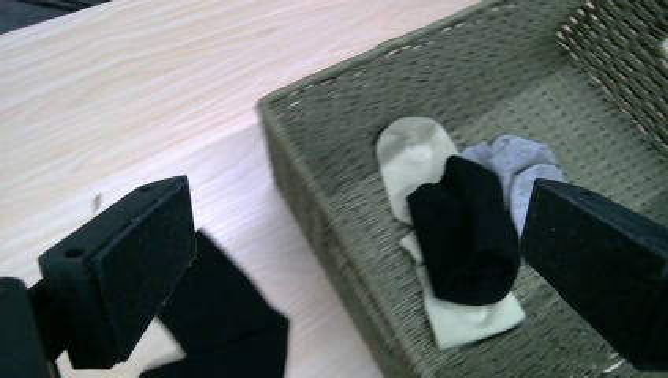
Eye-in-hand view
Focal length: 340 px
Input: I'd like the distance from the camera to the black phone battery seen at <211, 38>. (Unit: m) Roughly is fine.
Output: No black phone battery in view, so I can't say.
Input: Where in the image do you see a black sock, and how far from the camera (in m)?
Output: <463, 232>, 0.26 metres
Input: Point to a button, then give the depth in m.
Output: There isn't a button in this view.
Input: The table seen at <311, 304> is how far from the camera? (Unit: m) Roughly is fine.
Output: Roughly 0.29 metres.
